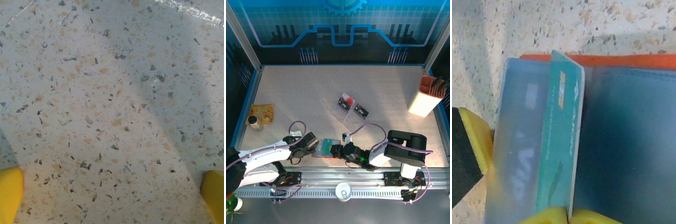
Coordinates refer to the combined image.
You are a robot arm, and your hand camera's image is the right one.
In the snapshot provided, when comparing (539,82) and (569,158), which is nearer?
(569,158)

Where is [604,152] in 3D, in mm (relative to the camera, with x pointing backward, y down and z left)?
(-118, 14, -14)

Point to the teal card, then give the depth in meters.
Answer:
(565,120), 0.105 meters

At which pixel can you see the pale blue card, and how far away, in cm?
[517,151], 16.3 cm

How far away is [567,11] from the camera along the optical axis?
0.150 metres

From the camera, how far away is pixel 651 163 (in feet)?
0.327

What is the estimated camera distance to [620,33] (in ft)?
0.398

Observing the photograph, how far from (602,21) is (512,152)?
0.077 metres

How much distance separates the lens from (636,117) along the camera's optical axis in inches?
4.16

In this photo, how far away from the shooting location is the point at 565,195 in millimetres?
92

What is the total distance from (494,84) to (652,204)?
13.6 centimetres

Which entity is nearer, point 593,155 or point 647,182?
point 647,182

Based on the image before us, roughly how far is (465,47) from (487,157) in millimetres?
122

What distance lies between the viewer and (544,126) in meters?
0.132

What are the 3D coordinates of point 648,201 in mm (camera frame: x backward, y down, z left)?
(-100, 26, -25)

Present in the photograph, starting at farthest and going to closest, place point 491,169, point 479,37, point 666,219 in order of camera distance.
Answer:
point 479,37, point 491,169, point 666,219

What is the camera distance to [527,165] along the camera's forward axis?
0.502 feet

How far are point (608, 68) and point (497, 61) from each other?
106mm

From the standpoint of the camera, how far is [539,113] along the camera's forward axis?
15.0cm
